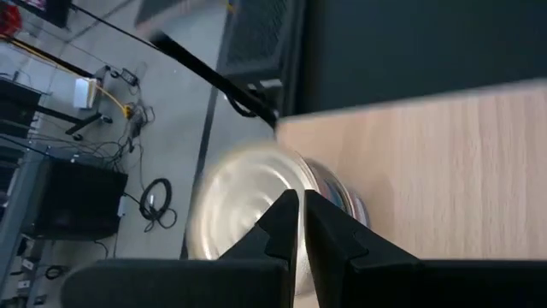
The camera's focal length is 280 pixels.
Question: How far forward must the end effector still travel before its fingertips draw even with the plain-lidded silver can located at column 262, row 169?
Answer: 41mm

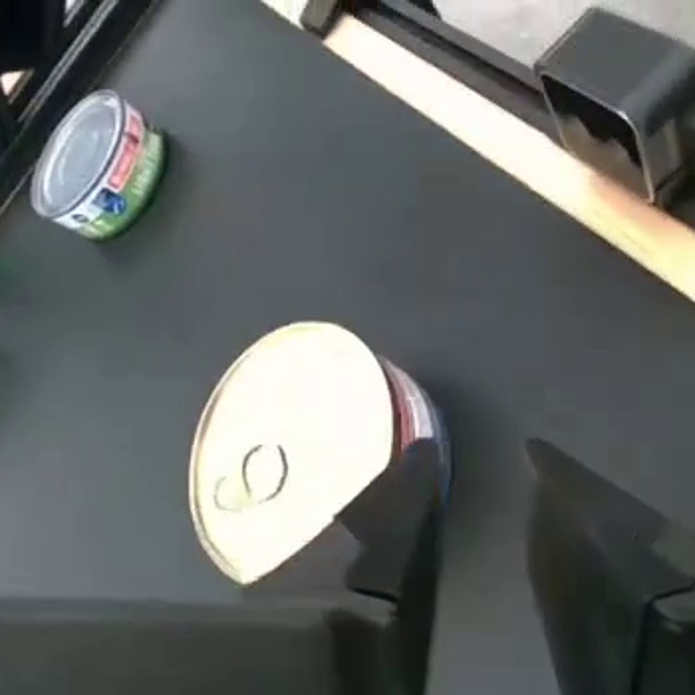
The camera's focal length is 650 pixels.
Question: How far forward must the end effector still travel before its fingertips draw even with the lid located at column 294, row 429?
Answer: 88mm

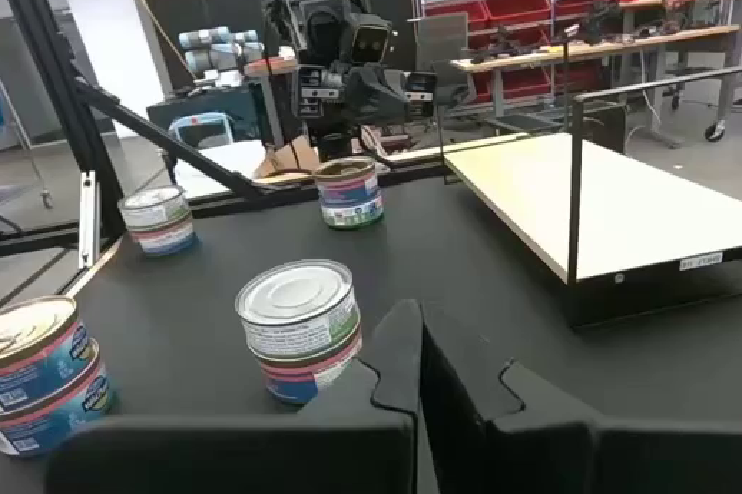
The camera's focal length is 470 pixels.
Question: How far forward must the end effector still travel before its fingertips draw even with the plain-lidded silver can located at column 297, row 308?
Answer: 181mm

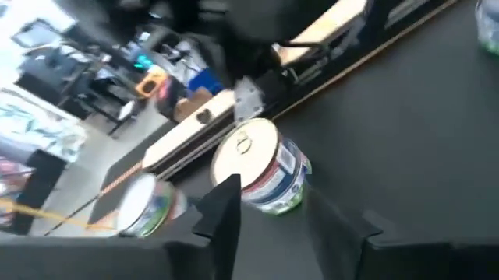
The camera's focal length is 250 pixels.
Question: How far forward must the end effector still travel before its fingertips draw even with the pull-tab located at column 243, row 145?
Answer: 156mm

